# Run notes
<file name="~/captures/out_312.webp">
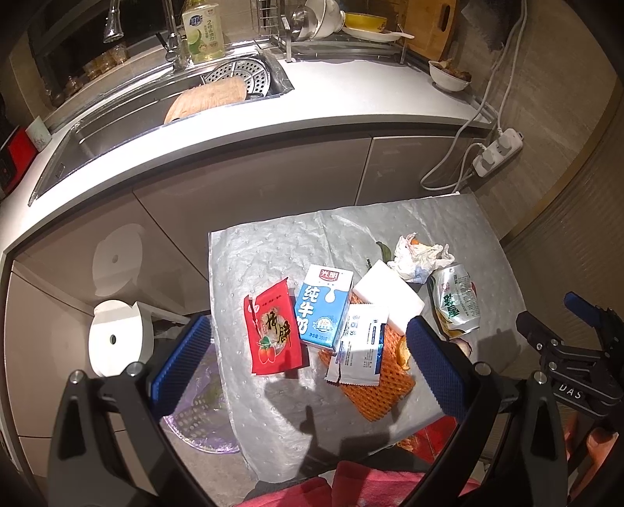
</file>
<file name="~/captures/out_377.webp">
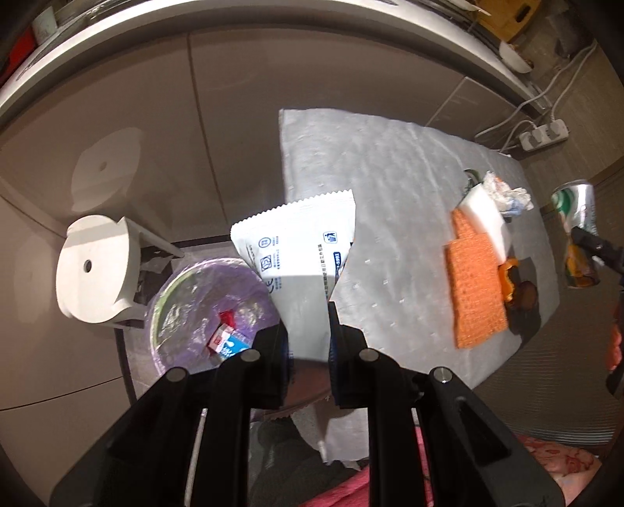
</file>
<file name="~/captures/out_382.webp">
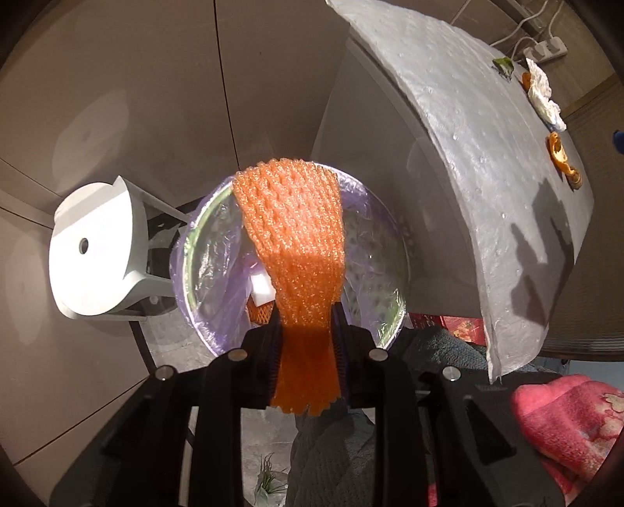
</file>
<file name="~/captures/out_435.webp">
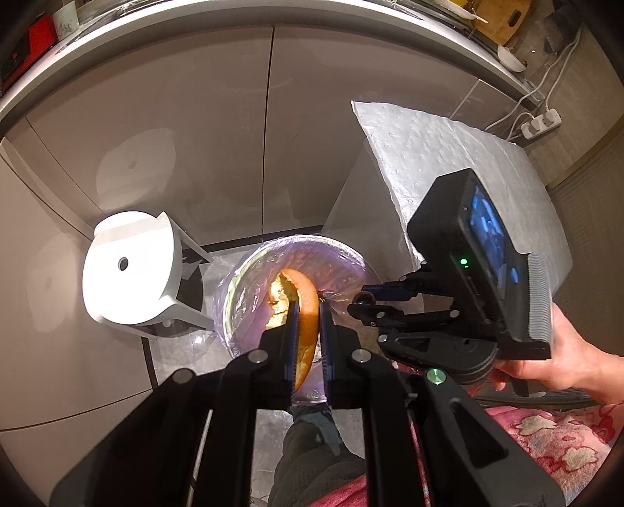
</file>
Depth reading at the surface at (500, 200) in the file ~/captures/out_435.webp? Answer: 303 mm
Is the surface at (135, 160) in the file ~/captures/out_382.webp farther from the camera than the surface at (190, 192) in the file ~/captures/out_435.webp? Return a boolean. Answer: False
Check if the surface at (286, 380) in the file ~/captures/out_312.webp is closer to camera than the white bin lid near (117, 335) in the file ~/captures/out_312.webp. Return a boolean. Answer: True
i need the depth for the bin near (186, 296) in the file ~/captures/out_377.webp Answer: 351 mm
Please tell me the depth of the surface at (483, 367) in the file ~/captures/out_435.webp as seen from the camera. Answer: 93 mm
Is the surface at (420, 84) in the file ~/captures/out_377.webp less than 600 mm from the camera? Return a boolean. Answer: True
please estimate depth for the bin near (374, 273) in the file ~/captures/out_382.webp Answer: 317 mm
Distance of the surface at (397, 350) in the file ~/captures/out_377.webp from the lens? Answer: 215 mm
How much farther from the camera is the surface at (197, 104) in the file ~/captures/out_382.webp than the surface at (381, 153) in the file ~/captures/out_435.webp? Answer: 57 mm
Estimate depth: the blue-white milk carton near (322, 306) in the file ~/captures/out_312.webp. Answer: 299 mm
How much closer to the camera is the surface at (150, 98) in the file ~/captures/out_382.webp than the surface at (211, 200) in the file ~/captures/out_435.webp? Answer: 313 mm
